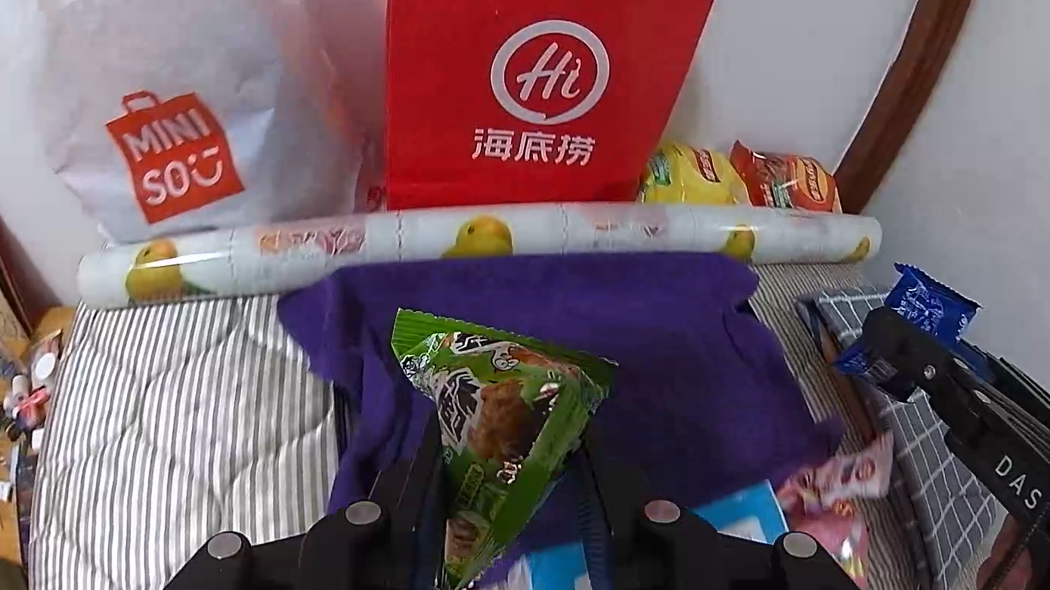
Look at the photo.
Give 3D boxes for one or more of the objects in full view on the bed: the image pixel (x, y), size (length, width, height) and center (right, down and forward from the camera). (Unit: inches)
1. white patterned roll: [277, 258]; [33.7, 1.9, 2.4]; [2.1, -1.4, 14.8] in

